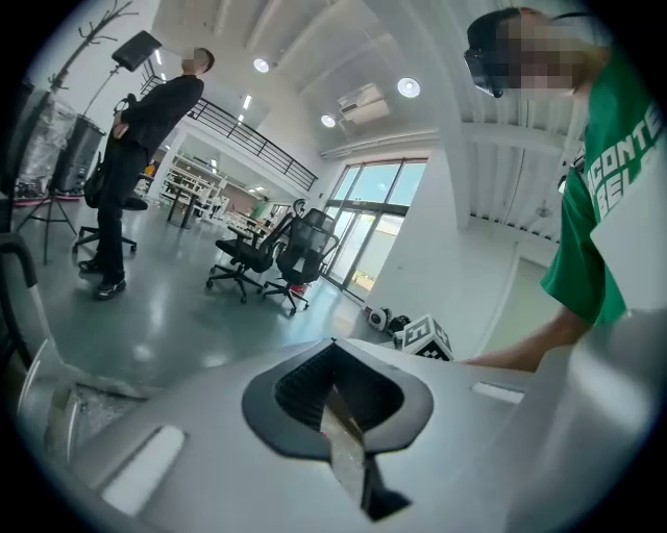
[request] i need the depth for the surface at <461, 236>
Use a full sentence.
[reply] The depth of the surface at <461, 236> is 252 cm.
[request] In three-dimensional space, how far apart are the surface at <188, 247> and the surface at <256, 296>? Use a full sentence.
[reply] The distance of the surface at <188, 247> from the surface at <256, 296> is about 141 cm.
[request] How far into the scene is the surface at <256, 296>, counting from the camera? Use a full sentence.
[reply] From the lens, the surface at <256, 296> is about 170 cm away.
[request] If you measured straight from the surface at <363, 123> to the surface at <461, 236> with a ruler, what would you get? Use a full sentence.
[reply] In the real scene, the surface at <363, 123> and the surface at <461, 236> are separated by 484 cm, point to point.
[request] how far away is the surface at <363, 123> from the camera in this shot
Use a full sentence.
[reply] From the lens, the surface at <363, 123> is about 427 cm away.
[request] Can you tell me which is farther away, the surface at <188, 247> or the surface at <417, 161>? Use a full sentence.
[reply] In terms of distance to the camera, between the surface at <188, 247> and the surface at <417, 161> the larger belongs to the surface at <417, 161>.
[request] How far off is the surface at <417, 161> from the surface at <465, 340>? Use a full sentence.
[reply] The surface at <465, 340> and the surface at <417, 161> are 471 cm apart.
